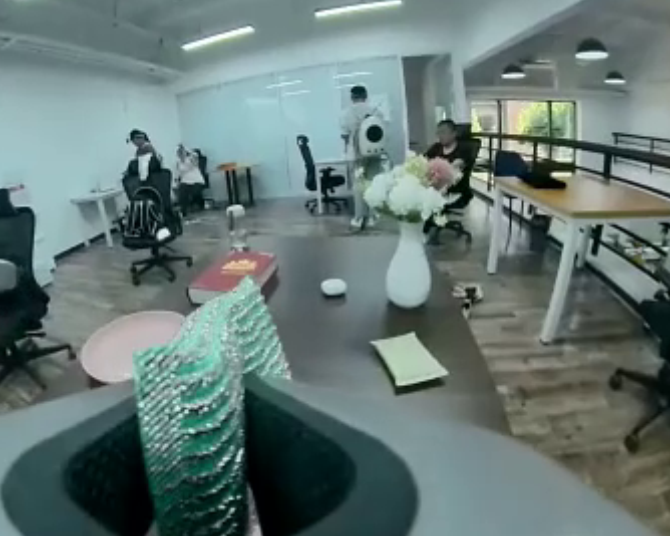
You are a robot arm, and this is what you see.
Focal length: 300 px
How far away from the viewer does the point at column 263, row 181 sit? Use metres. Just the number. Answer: 5.17
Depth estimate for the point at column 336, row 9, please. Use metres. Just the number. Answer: 3.36
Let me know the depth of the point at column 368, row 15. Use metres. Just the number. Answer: 4.15
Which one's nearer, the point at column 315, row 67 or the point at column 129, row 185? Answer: point at column 129, row 185
